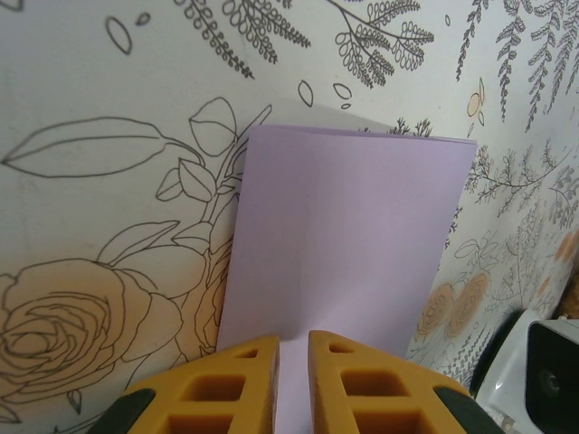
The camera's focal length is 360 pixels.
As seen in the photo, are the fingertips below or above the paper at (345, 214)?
In the photo, the fingertips are below the paper at (345, 214).
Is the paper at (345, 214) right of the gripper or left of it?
Right, I think.
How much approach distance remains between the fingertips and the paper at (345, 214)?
Around 12 mm forward.
